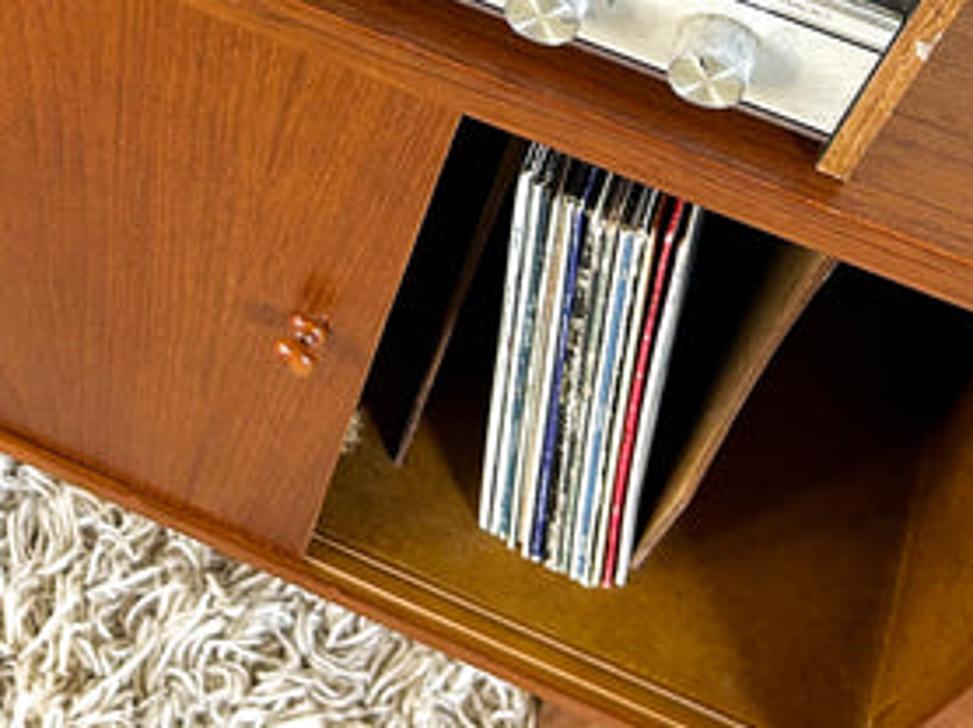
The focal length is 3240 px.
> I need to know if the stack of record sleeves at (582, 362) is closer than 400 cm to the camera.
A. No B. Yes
B. Yes
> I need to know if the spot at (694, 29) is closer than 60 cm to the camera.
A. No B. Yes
A. No
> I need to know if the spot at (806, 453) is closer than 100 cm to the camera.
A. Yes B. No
B. No
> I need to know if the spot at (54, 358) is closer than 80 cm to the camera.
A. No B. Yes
A. No
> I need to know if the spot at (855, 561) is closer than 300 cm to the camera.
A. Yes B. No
A. Yes
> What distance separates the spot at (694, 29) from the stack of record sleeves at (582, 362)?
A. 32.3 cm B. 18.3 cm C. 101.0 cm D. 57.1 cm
A. 32.3 cm
